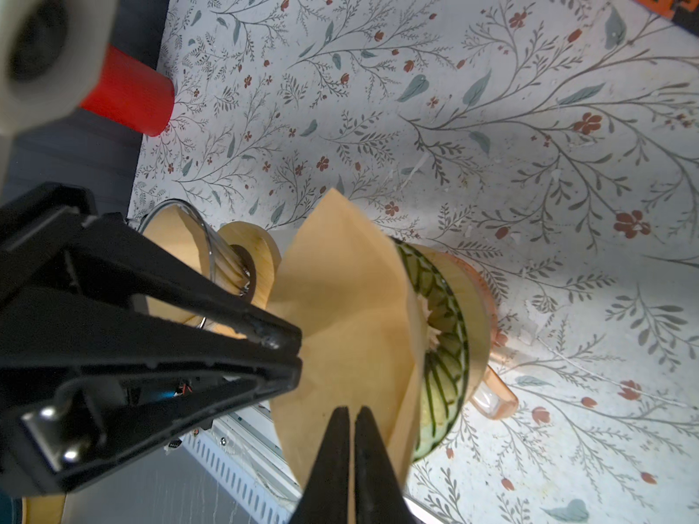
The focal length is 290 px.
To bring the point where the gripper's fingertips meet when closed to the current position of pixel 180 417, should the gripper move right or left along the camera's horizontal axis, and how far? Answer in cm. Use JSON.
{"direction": "left", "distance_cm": 5.7}

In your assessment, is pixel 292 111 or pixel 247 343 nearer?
pixel 247 343

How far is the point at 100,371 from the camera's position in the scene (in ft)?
0.25

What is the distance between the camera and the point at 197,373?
0.09 meters

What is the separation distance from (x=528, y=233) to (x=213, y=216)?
40.5cm

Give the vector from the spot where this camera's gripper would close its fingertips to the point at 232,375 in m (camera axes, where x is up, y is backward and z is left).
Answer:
(0.013, -0.003, 0.038)

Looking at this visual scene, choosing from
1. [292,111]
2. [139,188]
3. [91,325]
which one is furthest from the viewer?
[139,188]

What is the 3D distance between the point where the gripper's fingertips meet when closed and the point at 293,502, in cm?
30.6

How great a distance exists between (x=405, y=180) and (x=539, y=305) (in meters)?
0.15

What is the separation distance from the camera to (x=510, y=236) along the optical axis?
0.777 feet

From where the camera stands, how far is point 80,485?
95mm

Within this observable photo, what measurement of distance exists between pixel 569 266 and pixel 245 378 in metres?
0.23

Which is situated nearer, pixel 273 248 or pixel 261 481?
pixel 273 248

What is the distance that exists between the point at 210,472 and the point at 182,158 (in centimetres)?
44.6

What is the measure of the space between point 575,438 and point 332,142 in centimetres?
32.9

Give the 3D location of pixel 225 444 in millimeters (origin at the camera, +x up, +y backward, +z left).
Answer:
(-221, -388, 160)

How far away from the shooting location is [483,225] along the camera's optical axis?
248mm

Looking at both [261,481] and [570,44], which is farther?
[261,481]

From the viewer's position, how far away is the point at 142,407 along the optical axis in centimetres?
10.4

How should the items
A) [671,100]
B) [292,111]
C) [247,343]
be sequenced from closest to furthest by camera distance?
[247,343] < [671,100] < [292,111]

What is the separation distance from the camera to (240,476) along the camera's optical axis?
1.214 feet

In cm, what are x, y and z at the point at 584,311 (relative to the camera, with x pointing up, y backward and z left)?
(-3.3, -21.0, -16.9)

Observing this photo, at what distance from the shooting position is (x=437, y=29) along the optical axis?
0.922 ft

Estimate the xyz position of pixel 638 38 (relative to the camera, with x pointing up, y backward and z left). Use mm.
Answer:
(148, -203, -205)

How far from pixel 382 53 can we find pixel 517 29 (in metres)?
0.13

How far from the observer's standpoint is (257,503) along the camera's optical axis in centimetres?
35.2

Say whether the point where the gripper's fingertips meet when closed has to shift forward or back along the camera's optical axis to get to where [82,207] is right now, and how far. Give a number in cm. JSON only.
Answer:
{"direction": "forward", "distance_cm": 2.2}
